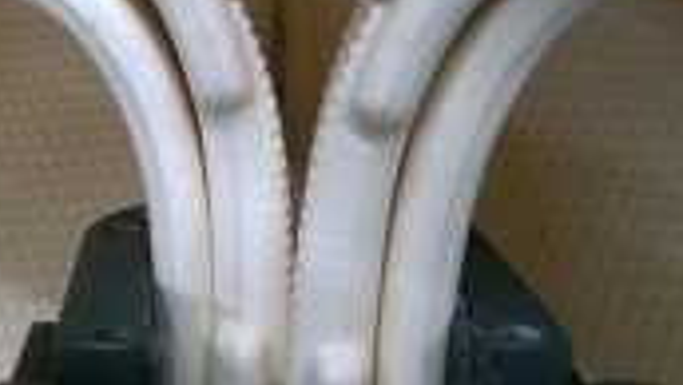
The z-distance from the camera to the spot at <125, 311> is 78 millimeters.
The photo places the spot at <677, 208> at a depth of 158 millimeters.
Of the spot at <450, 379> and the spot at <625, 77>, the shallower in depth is the spot at <450, 379>.
